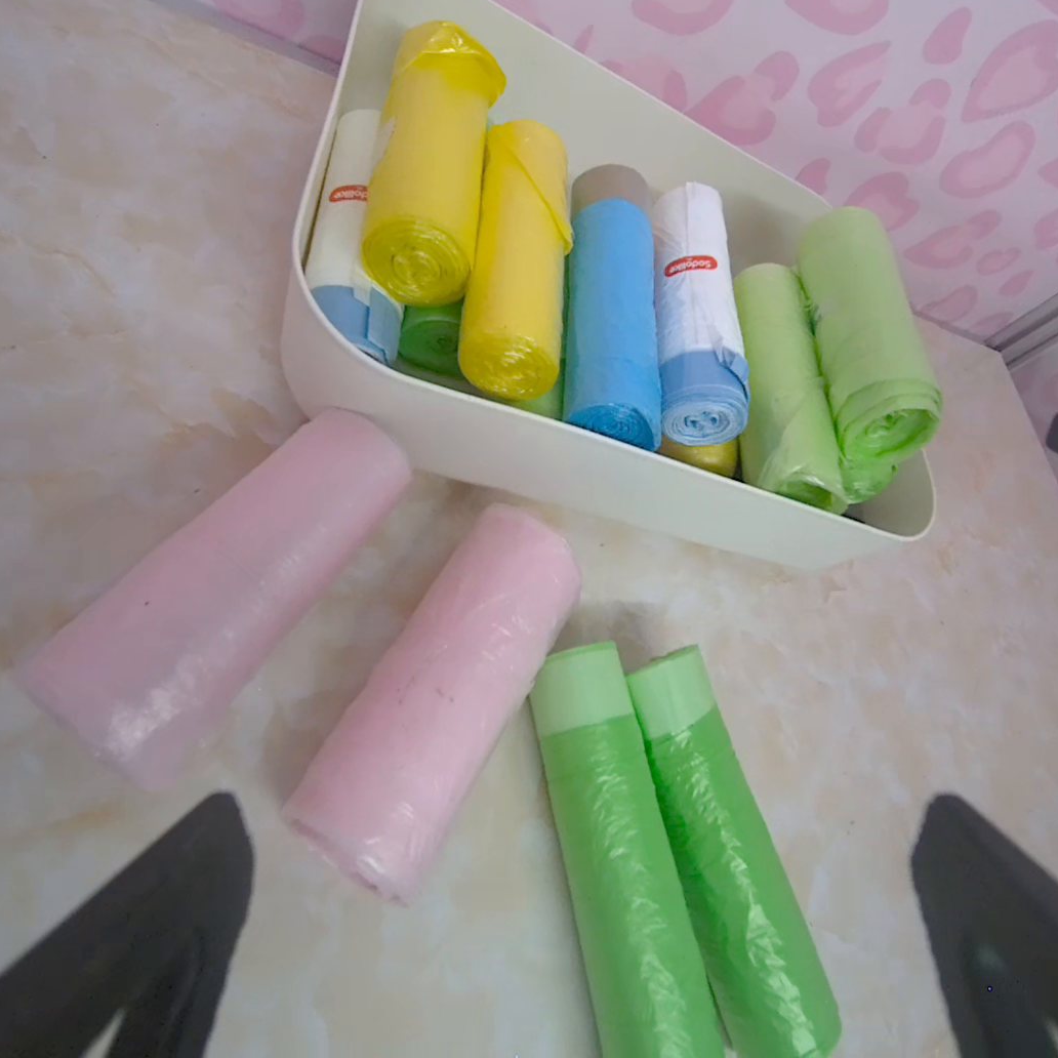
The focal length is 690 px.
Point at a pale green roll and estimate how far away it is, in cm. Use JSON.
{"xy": [886, 402], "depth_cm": 32.6}
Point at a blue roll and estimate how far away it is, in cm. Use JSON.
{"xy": [613, 394], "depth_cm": 29.1}
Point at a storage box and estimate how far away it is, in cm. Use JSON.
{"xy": [476, 440], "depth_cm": 28.0}
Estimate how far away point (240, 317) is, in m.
0.31
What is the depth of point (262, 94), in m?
0.37
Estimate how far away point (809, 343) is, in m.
0.38
